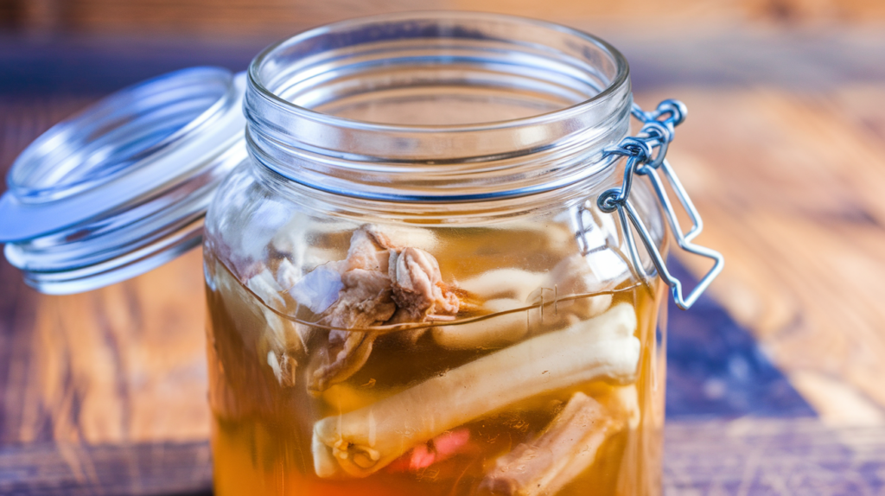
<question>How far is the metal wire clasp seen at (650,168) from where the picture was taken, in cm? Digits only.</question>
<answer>30</answer>
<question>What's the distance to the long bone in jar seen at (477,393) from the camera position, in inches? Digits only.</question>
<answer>11</answer>
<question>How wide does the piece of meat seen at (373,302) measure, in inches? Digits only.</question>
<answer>1</answer>
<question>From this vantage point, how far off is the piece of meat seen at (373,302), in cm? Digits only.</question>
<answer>27</answer>
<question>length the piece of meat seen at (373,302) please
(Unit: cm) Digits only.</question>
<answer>4</answer>
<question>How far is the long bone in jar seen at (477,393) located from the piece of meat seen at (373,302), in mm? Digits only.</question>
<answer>32</answer>
